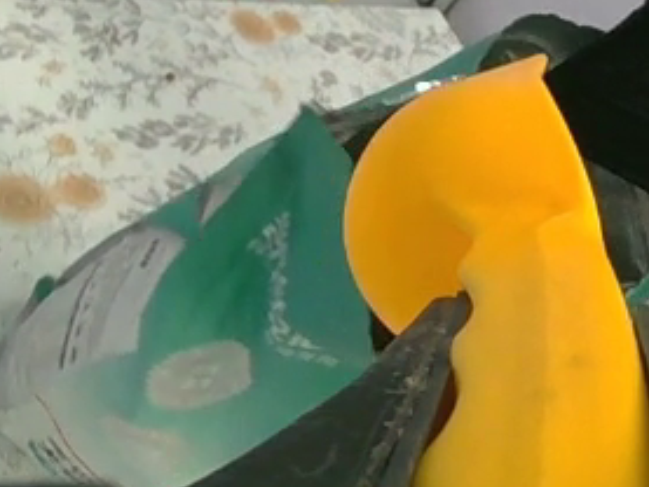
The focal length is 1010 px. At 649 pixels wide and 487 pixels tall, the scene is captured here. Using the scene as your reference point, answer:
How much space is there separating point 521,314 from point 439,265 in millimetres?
55

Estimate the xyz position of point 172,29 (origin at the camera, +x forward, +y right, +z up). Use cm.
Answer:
(85.2, -11.7, 17.3)

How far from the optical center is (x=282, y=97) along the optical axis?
34.22 inches

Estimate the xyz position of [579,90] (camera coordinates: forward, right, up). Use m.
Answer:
(0.344, 0.089, 0.054)

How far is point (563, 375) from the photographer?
10.4 cm

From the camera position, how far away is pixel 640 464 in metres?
0.092

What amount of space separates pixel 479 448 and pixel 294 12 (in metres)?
0.880

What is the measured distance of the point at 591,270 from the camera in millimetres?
136

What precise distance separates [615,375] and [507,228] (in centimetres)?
6.2

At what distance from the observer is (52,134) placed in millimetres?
734

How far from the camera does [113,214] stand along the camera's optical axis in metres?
0.719

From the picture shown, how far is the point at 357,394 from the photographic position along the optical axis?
0.350 ft

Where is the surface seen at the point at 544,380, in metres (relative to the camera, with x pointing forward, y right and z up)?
(0.104, 0.023, -0.014)

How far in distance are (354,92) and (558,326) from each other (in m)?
0.816

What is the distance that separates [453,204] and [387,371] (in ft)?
0.221

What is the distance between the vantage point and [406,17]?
1.032 m

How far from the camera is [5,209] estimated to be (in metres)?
0.683

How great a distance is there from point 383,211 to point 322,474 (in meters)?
0.106
